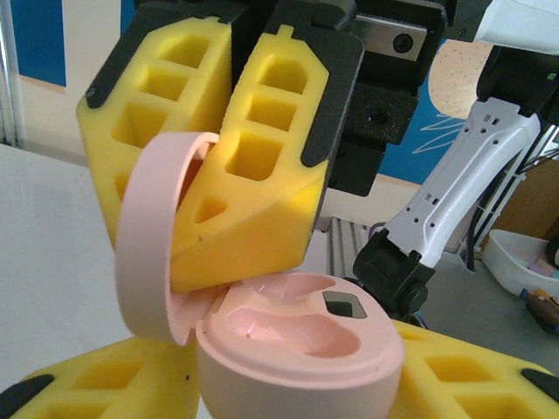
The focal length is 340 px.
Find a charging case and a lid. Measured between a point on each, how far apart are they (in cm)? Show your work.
Charging case: at (297, 353), depth ≈ 6.0 cm
Lid: at (144, 253), depth ≈ 5.4 cm
Difference across the image ≈ 3.0 cm
Depth difference = 6.0 - 5.4 = 0.6 cm
Total distance = sqrt(difference across the image^2 + depth difference^2) = sqrt(3.0^2 + 0.6^2) = 3.1 cm
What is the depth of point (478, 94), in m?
0.385
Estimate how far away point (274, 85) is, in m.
0.085
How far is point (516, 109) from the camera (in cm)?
35.5
